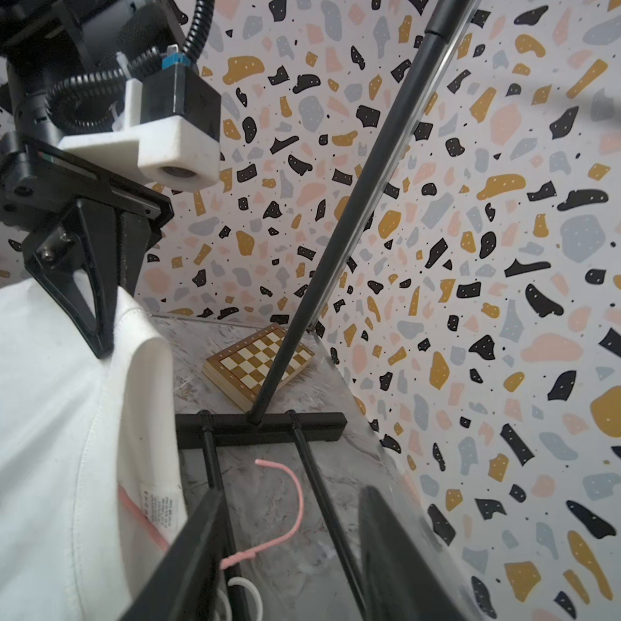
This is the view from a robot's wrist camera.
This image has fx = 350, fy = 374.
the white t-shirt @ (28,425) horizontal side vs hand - Left.
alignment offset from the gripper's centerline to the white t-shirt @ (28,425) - 14.8 cm to the left, then 5.3 cm down.
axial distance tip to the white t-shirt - 8.2 cm.
